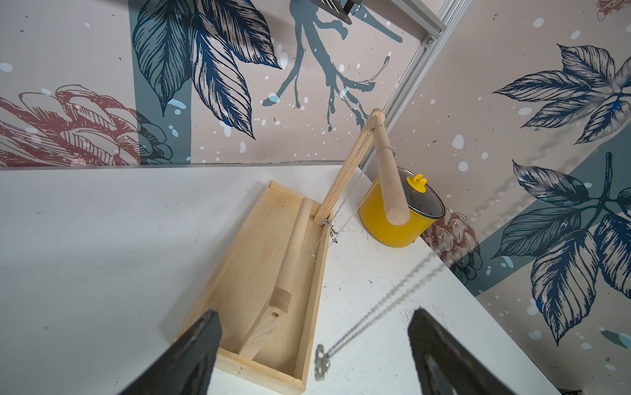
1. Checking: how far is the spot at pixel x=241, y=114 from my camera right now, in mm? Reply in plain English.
In this image, the depth of the spot at pixel x=241, y=114 is roughly 490 millimeters.
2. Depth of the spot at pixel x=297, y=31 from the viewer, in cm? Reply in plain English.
Relative to the camera, the spot at pixel x=297, y=31 sits at a depth of 44.1 centimeters.
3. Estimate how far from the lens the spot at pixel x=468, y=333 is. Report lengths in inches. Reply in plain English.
The camera is separated from the spot at pixel x=468, y=333 by 17.5 inches.
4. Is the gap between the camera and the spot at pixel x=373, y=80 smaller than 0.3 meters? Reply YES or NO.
NO
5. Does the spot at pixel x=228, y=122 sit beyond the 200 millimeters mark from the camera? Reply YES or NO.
YES
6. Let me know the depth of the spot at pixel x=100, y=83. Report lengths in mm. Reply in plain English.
The camera sees the spot at pixel x=100, y=83 at a depth of 336 millimeters.
